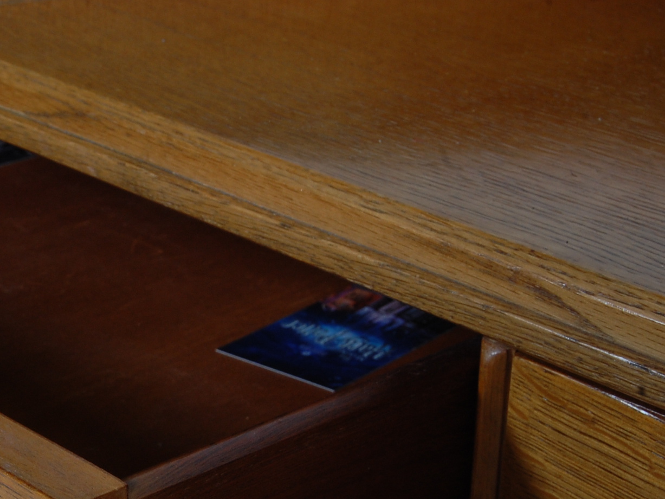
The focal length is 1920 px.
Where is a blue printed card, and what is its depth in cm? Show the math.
Pixel: (338, 338)
Edge pixels: (218, 350), (448, 323)
Apparent span = √((448 − 218)² + (350 − 323)²) = 232 px
Real span ≈ 8.5 cm
Depth = focal length × real span / apparent span = 1920 × 8.5 / 232 = 70.3 cm
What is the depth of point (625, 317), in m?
0.520
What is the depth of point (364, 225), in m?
0.566
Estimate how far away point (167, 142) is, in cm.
61.0
